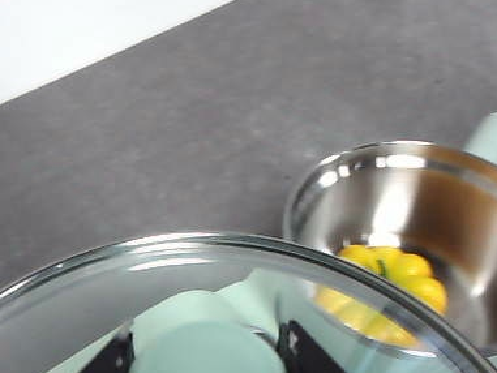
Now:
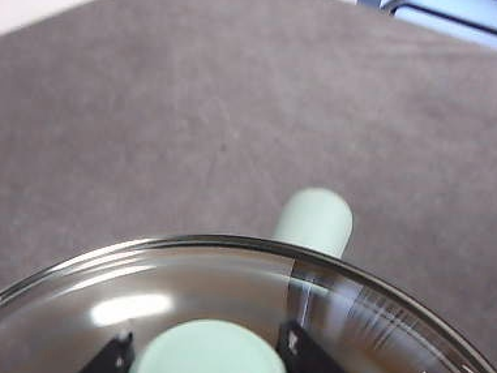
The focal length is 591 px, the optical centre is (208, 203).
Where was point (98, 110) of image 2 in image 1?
[345, 45]
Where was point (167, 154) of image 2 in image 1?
[395, 82]
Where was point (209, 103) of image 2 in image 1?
[431, 44]
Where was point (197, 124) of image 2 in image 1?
[420, 61]
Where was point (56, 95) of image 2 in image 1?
[315, 32]
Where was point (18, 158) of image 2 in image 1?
[290, 77]
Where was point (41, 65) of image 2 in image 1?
[303, 8]
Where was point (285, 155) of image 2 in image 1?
[488, 90]
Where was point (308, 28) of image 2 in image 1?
out of view
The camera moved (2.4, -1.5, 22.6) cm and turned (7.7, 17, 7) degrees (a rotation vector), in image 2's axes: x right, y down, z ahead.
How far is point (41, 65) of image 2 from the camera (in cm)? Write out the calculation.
Match in image 1: (303, 8)
Lens distortion: small
With the camera's turn undone = (303, 8) rotated by (-7.7, -17, -7) degrees = (107, 94)
Shift in x = 107 - 41 = 66 px
Pixels from centre = 107 - 208 = -101 px
Depth = (focal length * move right - pixels from centre * move ahead) / shift = (591 * 2.4 - (-101) * 22.6) / 66 = (1418.4 - (-2282.6)) / 66 = 3701 / 66 = 56.1 cm
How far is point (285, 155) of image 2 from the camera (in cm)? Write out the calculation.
Match in image 1: (488, 90)
Lens distortion: small
With the camera's turn undone = (488, 90) rotated by (-7.7, -17, -7) degrees = (283, 157)
Shift in x = 283 - 285 = -2 px, too small to triangulate
Estimated depth: about 49.3 cm
